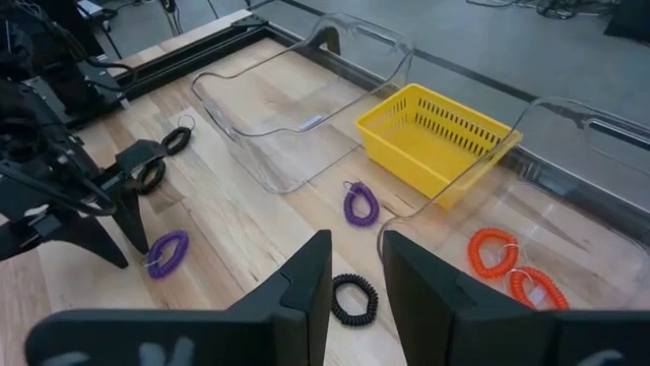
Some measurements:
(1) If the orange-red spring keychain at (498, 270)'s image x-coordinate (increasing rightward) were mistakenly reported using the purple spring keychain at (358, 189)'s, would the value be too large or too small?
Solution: too small
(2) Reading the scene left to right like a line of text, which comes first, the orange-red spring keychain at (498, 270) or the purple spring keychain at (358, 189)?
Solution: the purple spring keychain
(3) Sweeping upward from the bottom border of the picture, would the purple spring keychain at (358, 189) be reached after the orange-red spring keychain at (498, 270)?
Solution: yes
